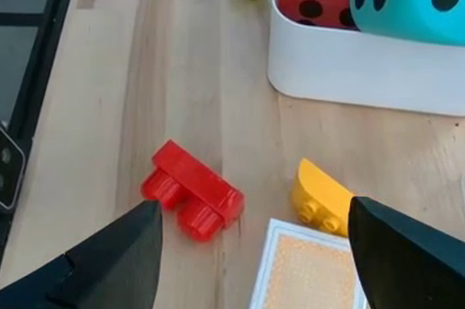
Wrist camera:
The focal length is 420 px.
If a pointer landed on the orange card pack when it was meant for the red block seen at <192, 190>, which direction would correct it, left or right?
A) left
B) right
A
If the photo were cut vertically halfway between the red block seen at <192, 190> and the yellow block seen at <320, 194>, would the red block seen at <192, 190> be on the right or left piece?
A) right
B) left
B
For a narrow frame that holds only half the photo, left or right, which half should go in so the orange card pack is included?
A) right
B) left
A
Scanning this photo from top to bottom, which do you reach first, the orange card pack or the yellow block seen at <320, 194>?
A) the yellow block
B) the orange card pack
A
